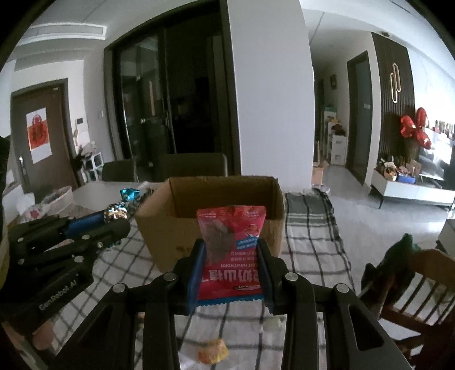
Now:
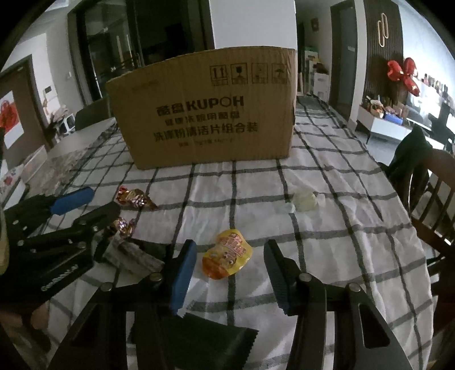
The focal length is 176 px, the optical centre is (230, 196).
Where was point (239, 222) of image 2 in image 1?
[225, 333]
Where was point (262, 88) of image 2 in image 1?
hidden
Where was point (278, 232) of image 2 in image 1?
[247, 342]
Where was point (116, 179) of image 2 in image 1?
[141, 273]
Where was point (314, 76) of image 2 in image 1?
[332, 139]
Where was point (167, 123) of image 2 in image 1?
[183, 256]
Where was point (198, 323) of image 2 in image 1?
out of view
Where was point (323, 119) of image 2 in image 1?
[321, 229]
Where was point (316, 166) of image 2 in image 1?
hidden
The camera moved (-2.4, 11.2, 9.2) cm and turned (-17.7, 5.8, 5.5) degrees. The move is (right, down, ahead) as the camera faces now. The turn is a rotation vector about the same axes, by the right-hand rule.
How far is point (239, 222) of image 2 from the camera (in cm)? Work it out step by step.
Match in image 1: (225, 333)
Lens distortion: too large to triangulate
Depth: about 17.1 cm
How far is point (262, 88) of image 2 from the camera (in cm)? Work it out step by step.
Match in image 1: hidden, so can't triangulate
Depth: about 16.2 cm
